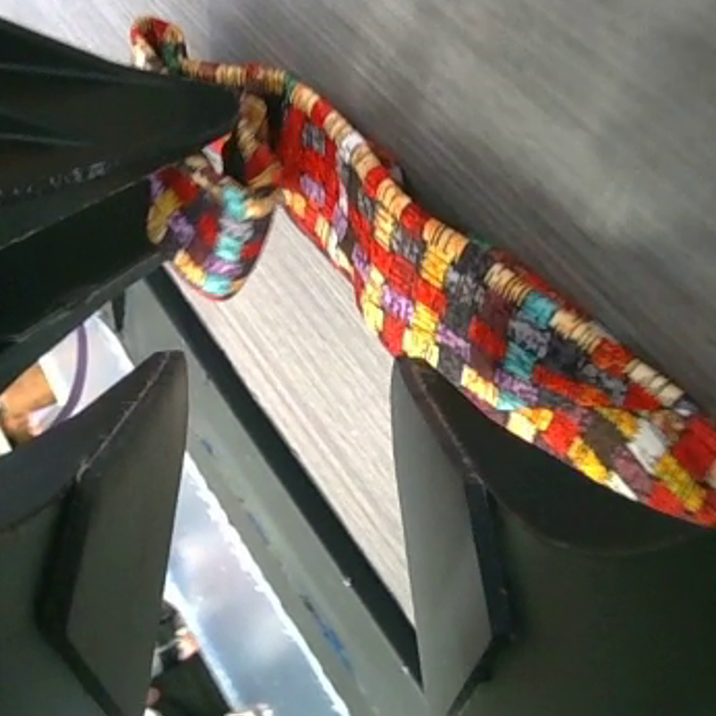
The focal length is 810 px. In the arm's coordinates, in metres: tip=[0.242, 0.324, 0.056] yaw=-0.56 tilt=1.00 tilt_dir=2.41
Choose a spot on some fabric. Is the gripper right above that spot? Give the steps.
Fabric: pixel (452, 301)
Where the gripper would land: (404, 309)
Gap right in the image ~ 0.011 m
Gap up in the image ~ 0.009 m
Image right, in the arm's axes = (cos(yaw), sin(yaw)) = (cos(-0.56), sin(-0.56)) = (0.847, -0.531)
Image up, in the arm's axes = (-sin(yaw), cos(yaw)) = (0.531, 0.847)
Move = gap right * image right + gap up * image up = 0.011 * (0.847, -0.531) + 0.009 * (0.531, 0.847) = (0.014, 0.002) m
Target = tip + move = (0.242, 0.324) + (0.014, 0.002) = (0.256, 0.326) m
Distance to move = sqrt(0.014**2 + 0.002**2) = 0.014 m
Lined up (within 0.02 m)? 0.014 < 0.02, so yes
